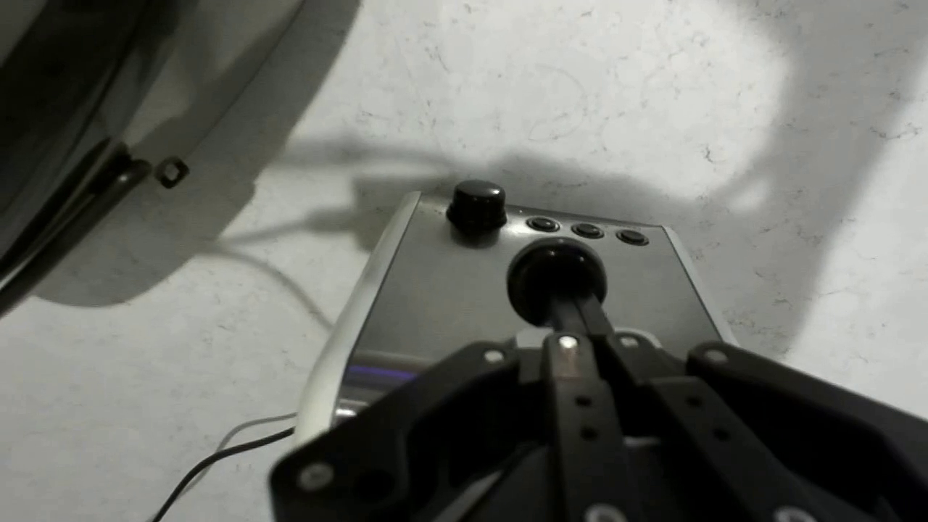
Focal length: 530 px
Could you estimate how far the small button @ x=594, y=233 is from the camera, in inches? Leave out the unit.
10.2
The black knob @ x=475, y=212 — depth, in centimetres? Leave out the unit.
24.9
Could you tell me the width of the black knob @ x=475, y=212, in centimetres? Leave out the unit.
2.7
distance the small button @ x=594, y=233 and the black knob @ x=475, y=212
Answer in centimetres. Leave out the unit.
6.0
